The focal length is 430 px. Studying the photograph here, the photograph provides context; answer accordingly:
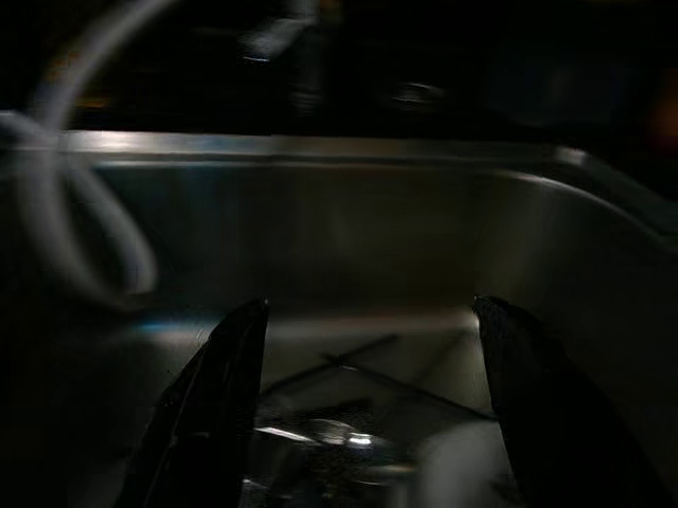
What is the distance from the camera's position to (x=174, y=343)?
430 millimetres

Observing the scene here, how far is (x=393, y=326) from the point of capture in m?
0.48

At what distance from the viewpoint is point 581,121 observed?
42.4cm

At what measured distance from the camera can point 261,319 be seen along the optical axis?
0.10m

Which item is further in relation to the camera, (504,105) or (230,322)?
(504,105)

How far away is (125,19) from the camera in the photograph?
230mm

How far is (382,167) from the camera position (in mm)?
389

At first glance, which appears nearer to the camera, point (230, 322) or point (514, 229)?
point (230, 322)

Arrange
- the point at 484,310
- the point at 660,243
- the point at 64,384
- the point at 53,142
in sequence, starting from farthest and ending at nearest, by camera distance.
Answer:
the point at 64,384
the point at 660,243
the point at 53,142
the point at 484,310

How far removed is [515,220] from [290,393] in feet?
0.91

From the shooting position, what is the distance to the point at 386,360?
45.1 centimetres

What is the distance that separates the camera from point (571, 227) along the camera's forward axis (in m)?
0.39

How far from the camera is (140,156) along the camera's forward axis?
1.163 feet

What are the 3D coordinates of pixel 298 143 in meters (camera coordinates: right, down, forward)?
(-0.036, -0.095, 0.381)

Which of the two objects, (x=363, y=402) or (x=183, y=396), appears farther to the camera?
(x=363, y=402)

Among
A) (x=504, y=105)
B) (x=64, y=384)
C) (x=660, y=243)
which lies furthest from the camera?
(x=504, y=105)

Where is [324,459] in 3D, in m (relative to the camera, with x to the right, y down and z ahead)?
(-0.012, 0.178, 0.358)

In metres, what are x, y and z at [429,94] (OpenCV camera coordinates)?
(0.093, -0.158, 0.432)

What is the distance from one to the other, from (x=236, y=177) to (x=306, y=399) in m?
0.22

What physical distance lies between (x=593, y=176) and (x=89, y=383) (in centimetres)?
50.1

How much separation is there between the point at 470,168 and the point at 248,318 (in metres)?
0.35

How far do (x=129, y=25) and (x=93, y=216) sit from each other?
17.6 centimetres

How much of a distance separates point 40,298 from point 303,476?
0.866 ft
